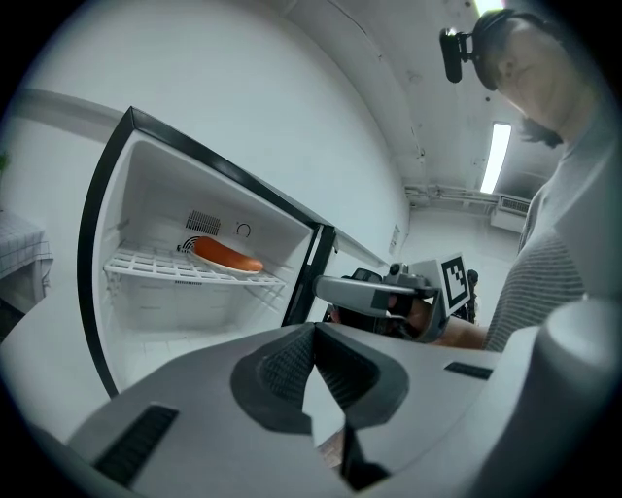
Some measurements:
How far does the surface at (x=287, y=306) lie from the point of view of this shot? ~38.1 centimetres
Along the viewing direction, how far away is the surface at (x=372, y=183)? ~165.0 centimetres
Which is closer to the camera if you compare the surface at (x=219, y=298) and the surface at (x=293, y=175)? The surface at (x=219, y=298)
